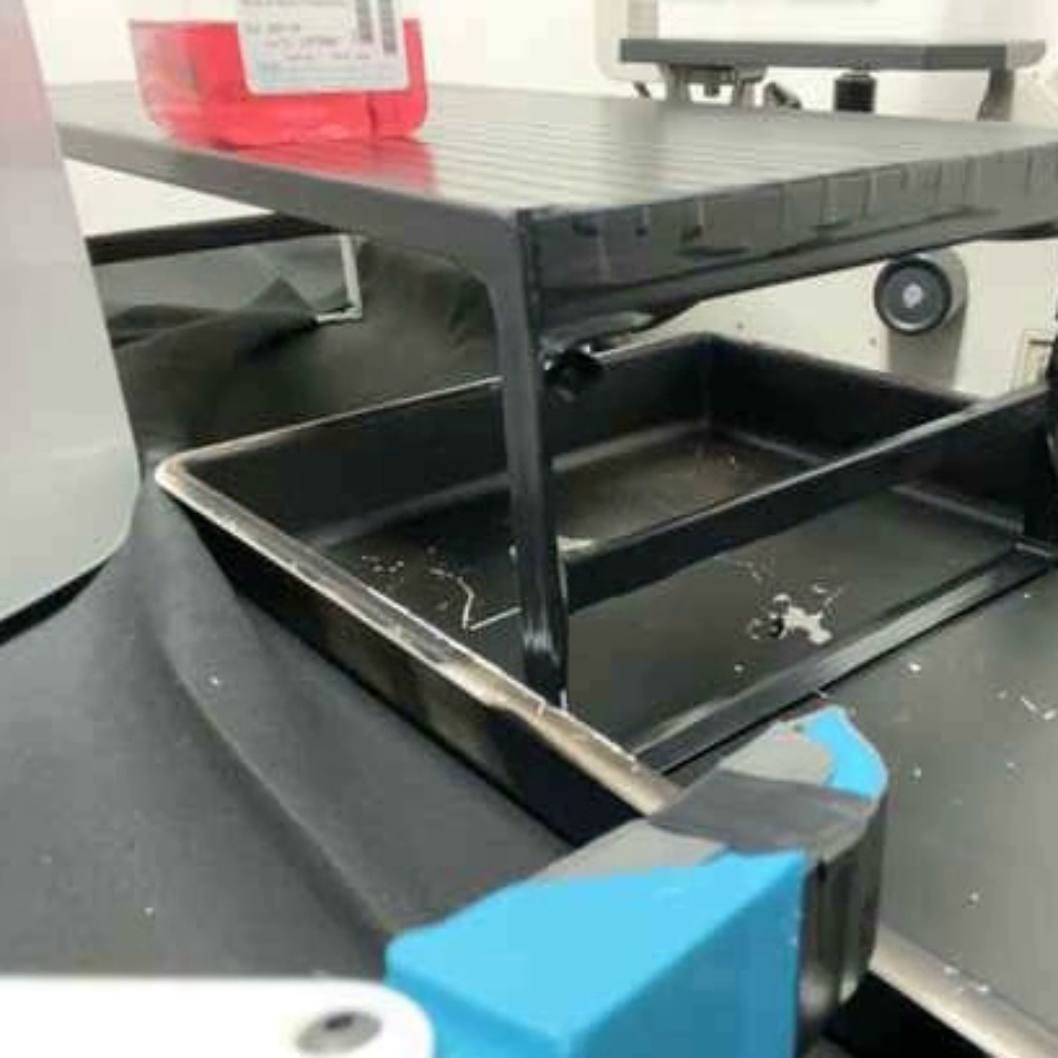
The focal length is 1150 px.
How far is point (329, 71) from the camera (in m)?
0.329
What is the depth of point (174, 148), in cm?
33.2
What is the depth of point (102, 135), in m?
0.368
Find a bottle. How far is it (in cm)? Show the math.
Position in the image: (241, 73)
Edge pixels: (138, 72), (422, 72)
Span in pixels = 422 - 138 = 284 px
Real span: about 8.5 cm
Depth = focal length * real span / span in pixels = 1150 * 8.5 / 284 = 34.4 cm
